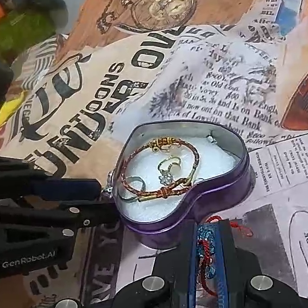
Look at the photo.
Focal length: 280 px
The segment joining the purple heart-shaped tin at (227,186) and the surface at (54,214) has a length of eleven centimetres.
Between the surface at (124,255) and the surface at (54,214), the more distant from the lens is the surface at (124,255).
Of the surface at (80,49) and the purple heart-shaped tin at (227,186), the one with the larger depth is the surface at (80,49).
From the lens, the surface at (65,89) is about thirty-five centimetres away.
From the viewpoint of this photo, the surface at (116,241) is twenty centimetres away.
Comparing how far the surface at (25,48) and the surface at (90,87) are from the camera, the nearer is the surface at (90,87).
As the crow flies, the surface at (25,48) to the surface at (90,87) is one hundred forty-one centimetres.
